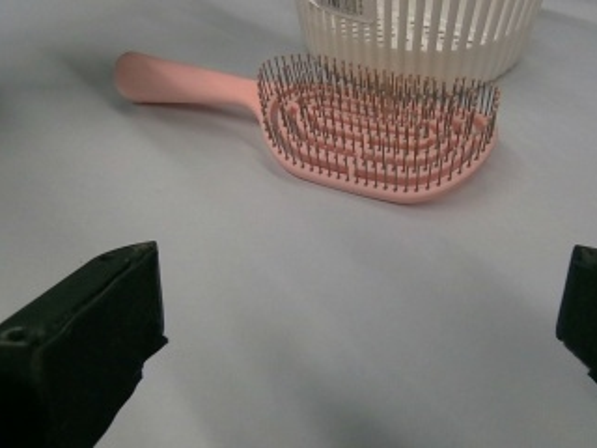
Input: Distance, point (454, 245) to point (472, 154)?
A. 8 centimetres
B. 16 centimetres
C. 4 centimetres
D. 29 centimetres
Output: C
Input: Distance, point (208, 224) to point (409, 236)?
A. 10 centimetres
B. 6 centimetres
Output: A
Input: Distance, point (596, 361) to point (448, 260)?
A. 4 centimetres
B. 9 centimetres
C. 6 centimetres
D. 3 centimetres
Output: B
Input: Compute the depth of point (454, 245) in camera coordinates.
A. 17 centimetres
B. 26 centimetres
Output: A
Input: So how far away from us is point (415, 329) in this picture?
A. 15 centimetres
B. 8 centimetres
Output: A
